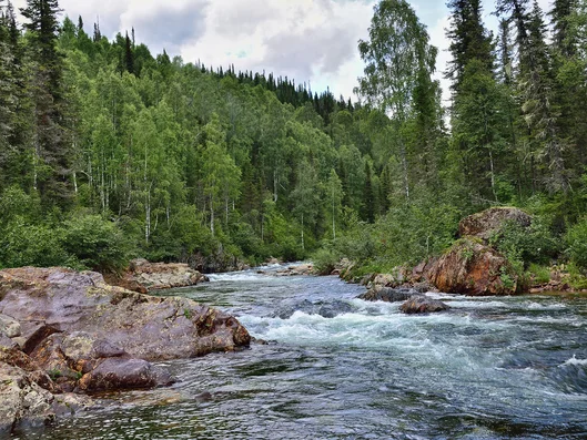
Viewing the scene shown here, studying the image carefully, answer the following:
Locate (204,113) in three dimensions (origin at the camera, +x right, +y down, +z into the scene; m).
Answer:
(-15.66, -18.81, 79.85)

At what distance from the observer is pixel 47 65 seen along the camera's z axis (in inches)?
1248

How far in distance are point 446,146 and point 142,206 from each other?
30254 millimetres

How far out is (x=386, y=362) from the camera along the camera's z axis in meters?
9.11

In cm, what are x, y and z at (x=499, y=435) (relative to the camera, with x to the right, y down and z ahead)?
(245, 255, 532)

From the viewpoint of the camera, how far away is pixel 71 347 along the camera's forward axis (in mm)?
8558

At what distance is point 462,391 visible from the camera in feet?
23.3

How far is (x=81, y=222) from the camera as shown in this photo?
2471cm

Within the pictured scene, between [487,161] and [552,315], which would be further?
[487,161]

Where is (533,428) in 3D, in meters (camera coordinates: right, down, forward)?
(2.96, 2.57, 5.52)

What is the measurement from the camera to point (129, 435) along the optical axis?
222 inches

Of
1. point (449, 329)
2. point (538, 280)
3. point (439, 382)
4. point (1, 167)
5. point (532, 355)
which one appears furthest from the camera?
point (1, 167)

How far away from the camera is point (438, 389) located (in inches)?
285

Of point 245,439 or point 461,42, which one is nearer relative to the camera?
point 245,439

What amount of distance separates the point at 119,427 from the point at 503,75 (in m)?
42.3

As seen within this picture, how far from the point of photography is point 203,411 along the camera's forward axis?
6507 mm

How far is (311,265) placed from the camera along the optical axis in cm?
4301

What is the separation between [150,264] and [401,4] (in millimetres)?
27353

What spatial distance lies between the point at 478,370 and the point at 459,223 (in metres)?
17.1

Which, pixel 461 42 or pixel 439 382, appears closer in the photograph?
pixel 439 382

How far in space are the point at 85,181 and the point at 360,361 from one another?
47.0 metres

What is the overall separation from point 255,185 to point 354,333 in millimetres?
59765

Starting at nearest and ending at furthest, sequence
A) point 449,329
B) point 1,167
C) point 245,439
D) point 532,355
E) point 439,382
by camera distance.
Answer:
point 245,439 → point 439,382 → point 532,355 → point 449,329 → point 1,167
